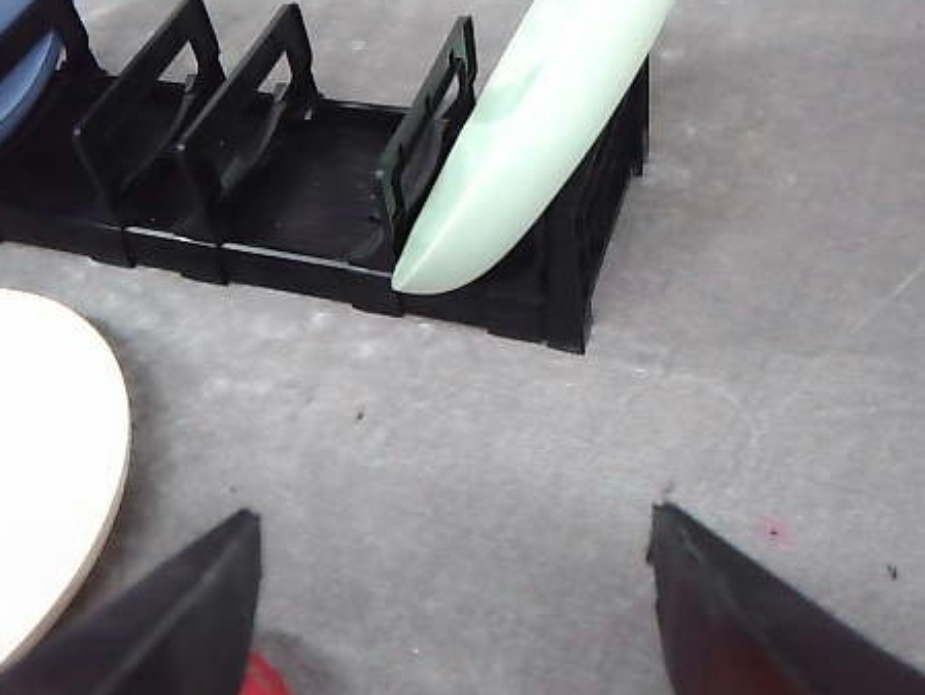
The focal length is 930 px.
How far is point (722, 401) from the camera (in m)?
0.344
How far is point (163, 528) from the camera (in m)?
0.346
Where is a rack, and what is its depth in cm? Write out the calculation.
Position in the image: (217, 178)
Opposite edges: (219, 283), (267, 28)
Size in the image = sqrt((267 - 219)^2 + (283 - 28)^2) = 259 px
Physical size ≈ 11.4 cm
Depth = focal length * physical size / size in the image = 930 * 11.4 / 259 = 40.9 cm
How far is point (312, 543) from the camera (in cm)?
33.3
